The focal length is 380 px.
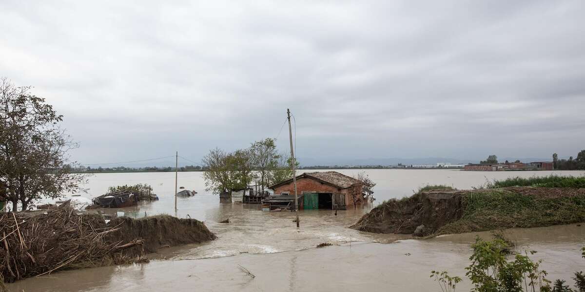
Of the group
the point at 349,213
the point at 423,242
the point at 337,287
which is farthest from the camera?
the point at 349,213

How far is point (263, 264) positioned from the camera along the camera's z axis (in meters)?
13.2

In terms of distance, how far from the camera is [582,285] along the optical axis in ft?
20.7

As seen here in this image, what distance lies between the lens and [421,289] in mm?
9430

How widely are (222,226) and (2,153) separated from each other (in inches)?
522

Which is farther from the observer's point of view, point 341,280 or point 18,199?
point 18,199

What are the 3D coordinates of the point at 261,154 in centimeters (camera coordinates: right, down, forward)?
(-427, 111, 5200)

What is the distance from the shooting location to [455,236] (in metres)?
16.8

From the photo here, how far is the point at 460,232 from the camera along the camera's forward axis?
679 inches

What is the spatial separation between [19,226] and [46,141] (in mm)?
10288

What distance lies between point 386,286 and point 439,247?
5989 millimetres

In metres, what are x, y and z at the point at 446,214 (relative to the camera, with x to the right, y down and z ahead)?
(7.79, 3.49, 19.11)

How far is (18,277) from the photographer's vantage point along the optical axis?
36.7 ft

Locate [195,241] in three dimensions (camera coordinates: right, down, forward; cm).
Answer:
(-487, 479, 1889)

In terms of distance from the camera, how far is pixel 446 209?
19.3m

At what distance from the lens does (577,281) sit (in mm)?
6500

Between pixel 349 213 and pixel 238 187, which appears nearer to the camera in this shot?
pixel 349 213

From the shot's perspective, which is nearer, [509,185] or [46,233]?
[46,233]

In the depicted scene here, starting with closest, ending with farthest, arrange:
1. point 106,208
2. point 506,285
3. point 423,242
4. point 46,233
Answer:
point 506,285 < point 46,233 < point 423,242 < point 106,208

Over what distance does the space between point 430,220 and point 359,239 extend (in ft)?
12.5

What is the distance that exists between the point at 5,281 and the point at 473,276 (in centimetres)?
1248

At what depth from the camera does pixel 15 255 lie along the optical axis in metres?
11.4

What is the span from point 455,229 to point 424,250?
156 inches
